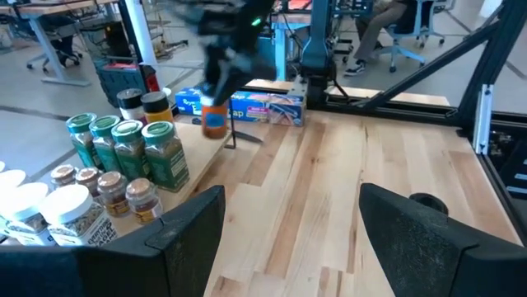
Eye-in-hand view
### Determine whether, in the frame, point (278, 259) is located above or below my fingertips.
Below

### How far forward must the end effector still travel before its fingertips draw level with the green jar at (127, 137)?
10.5 inches

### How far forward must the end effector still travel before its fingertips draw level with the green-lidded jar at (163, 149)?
10.4 inches

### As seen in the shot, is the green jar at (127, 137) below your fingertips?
No

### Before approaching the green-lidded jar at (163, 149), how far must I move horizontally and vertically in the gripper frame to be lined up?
6.2 inches to the left, 2.9 inches down

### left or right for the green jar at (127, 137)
Left

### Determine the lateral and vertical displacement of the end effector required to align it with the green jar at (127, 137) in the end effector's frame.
8.2 inches to the left, 2.2 inches down

